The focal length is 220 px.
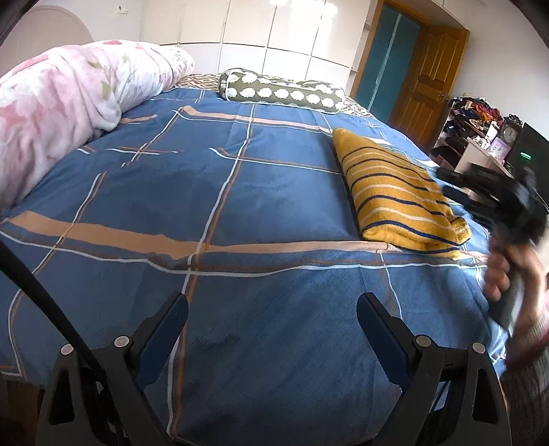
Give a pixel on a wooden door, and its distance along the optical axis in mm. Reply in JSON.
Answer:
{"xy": [429, 89], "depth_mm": 1933}

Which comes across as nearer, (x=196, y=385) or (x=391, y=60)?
(x=196, y=385)

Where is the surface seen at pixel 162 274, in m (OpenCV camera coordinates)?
(-0.097, 0.044, 0.170)

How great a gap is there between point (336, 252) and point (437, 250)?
17.4 centimetres

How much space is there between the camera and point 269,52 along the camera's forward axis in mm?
1660

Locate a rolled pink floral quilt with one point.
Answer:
(60, 110)

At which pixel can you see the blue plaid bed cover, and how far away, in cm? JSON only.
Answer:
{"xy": [221, 193], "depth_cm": 27.4}

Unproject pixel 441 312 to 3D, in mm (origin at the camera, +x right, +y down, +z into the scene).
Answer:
(205, 107, 194)

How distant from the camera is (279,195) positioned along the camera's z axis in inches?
11.58

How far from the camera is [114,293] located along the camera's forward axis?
145mm

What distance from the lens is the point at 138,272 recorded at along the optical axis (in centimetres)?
16.6

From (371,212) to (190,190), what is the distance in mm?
226

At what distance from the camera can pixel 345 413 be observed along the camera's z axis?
0.386 ft

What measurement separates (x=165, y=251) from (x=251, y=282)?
0.294 feet

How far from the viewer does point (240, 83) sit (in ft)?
1.86

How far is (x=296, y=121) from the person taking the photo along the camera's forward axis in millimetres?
555

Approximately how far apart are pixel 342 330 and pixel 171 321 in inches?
5.49

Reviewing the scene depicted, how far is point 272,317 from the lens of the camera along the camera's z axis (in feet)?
0.53

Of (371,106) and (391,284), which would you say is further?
(371,106)

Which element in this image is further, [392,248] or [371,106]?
[371,106]
